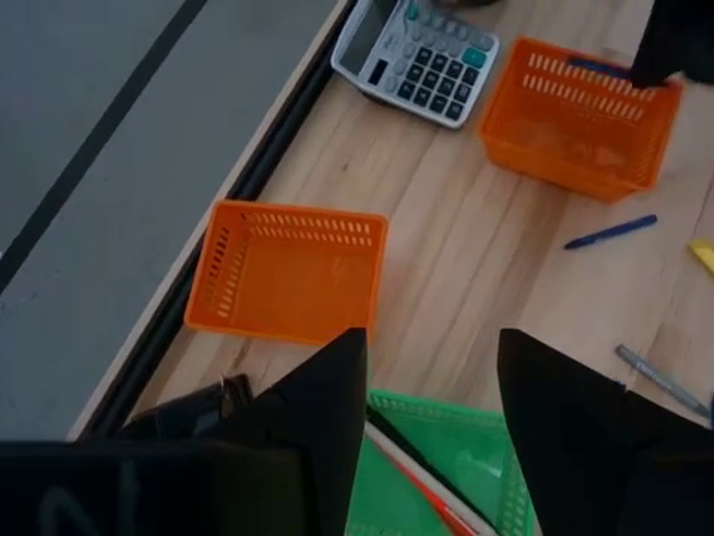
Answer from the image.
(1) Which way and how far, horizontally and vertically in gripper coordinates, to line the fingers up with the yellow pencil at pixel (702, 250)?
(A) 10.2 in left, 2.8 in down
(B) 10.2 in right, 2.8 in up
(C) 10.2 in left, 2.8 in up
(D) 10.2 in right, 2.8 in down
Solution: D
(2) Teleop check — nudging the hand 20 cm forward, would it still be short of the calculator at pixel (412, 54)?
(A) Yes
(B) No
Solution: A
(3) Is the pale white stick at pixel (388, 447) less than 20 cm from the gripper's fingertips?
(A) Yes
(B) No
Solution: B
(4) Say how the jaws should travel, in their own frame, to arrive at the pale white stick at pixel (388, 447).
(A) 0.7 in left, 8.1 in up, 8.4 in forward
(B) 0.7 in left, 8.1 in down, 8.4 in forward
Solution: B
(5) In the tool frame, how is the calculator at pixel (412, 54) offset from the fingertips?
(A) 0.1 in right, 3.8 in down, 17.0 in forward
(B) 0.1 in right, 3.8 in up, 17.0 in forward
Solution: B
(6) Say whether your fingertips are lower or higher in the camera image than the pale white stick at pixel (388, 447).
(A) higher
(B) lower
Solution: A
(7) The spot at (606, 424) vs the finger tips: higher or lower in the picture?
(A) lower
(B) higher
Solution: A
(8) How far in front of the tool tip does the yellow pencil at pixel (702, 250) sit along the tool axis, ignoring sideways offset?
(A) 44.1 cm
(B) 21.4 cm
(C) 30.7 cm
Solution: C
